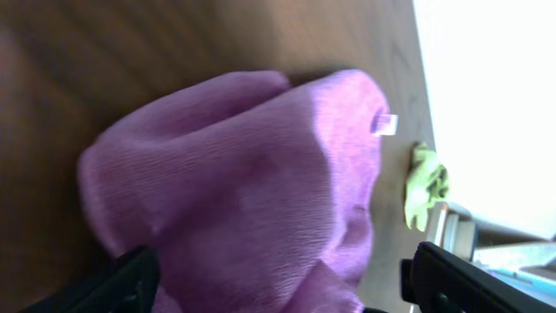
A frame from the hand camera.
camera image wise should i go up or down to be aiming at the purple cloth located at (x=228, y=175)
up

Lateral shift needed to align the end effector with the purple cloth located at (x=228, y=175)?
2.0 centimeters to the left

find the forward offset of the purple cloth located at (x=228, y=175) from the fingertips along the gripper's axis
3.1 centimeters

